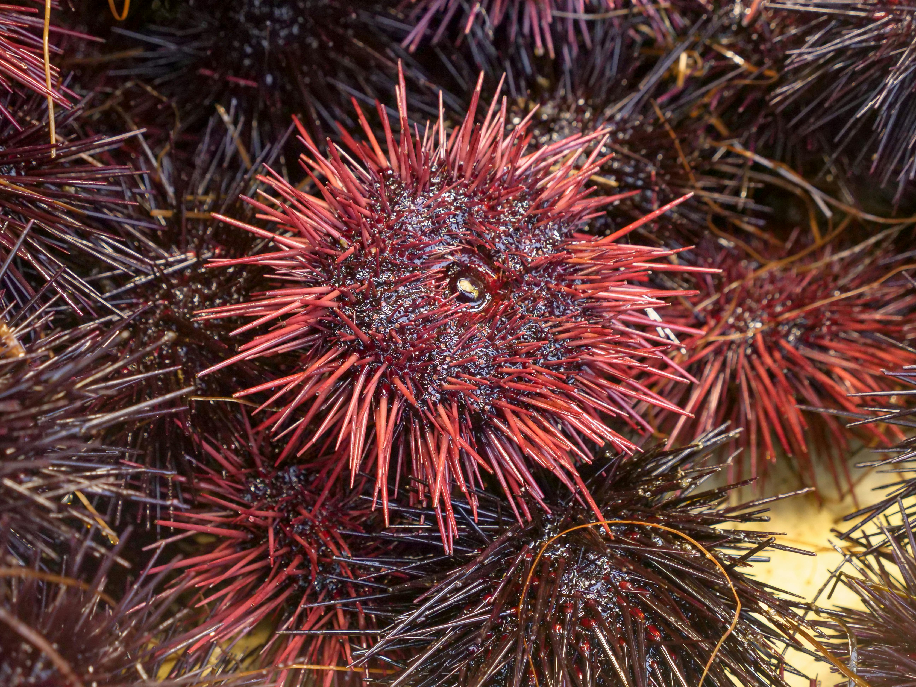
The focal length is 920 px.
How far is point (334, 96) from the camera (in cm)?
43.3
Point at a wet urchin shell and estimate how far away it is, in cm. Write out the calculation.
Position in the image: (452, 310)
Opposite edges: (217, 266), (664, 346)
Apparent size = √((664 − 217)² + (346 − 266)²) = 454 px
Real size ≈ 16.0 cm
Depth = focal length × real size ÷ apparent size = 920 × 16.0 ÷ 454 = 32.4 cm
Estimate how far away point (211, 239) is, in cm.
38.7
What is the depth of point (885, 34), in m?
0.389
